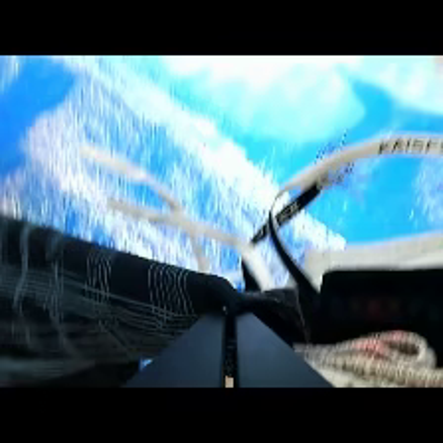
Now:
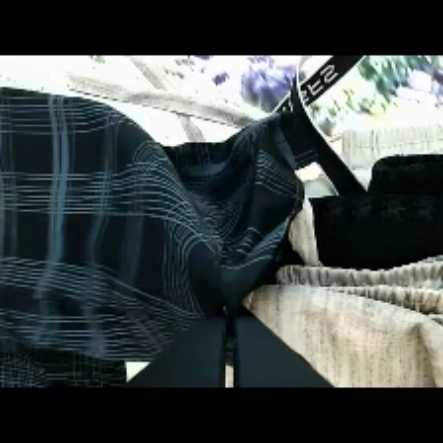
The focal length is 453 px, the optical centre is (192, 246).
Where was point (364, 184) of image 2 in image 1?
[318, 285]
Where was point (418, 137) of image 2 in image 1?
[353, 254]
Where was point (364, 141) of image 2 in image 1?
[318, 255]
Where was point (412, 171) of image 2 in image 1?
[348, 276]
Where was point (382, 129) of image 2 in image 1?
[329, 247]
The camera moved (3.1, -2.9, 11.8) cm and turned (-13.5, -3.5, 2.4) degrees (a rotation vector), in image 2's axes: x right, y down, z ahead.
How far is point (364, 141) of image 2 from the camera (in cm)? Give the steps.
In image 1: (318, 255)
Lens distortion: small
Without the rotation = (318, 255) rotated by (13.5, 3.5, -2.4) degrees = (350, 140)
Disparity in x = 350 - 364 = -14 px
Pixels from centre = 350 - 192 = 158 px
Depth = (focal length × move right - pixels from centre × move ahead) / disparity = (453 × 3.1 - 158 × 11.8) / (-14) = (1404.3 - 1864.4) / (-14) = -460.1 / (-14) = 32.9 cm
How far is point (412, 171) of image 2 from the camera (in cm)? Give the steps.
In image 1: (348, 276)
Lens distortion: small
Without the rotation = (348, 276) rotated by (13.5, 3.5, -2.4) degrees = (381, 160)
Disparity in x = 381 - 412 = -31 px
Pixels from centre = 381 - 192 = 189 px
Depth = (focal length × move right - pixels from centre × move ahead) / disparity = (453 × 3.1 - 189 × 11.8) / (-31) = (1404.3 - 2230.2) / (-31) = -825.9 / (-31) = 26.6 cm
